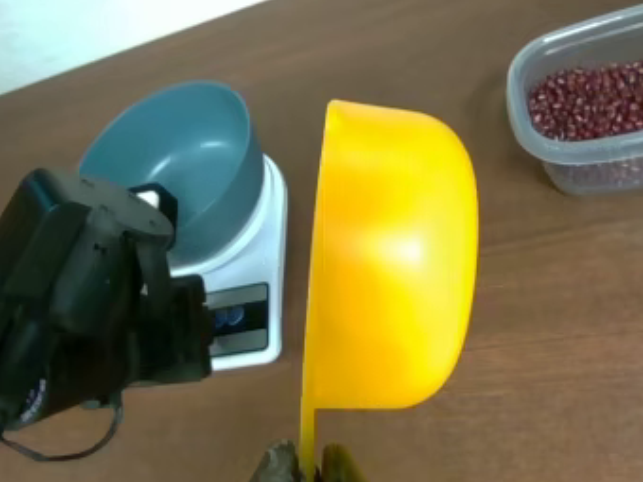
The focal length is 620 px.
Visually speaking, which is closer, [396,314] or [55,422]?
[396,314]

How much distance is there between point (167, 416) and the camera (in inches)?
18.77

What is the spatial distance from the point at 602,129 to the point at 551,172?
0.04 metres

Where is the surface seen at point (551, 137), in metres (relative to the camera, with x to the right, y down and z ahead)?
(0.158, -0.072, 0.425)

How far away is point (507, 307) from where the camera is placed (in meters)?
0.42

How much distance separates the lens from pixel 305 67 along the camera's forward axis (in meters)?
0.66

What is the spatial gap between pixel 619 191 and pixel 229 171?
311mm

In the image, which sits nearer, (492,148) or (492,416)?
(492,416)

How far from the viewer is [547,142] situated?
392 millimetres

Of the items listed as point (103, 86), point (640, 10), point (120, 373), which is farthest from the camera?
point (103, 86)

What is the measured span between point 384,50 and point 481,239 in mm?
258

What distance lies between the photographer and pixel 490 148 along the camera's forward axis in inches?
19.81

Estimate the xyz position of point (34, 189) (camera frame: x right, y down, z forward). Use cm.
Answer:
(-12.7, -2.3, 27.0)

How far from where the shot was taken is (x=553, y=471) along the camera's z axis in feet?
1.17

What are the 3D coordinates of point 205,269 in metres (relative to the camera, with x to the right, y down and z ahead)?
(-0.096, 0.023, 0.504)

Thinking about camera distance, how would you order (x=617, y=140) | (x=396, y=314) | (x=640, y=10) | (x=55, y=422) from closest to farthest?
(x=396, y=314) < (x=617, y=140) < (x=640, y=10) < (x=55, y=422)

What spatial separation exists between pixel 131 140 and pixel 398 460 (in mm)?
355

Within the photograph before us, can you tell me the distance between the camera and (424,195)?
0.10 metres

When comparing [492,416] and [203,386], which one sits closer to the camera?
[492,416]

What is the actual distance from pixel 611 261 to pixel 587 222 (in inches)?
1.41

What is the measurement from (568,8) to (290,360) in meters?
0.40

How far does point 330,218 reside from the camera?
9.6 cm

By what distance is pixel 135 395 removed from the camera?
0.50 meters
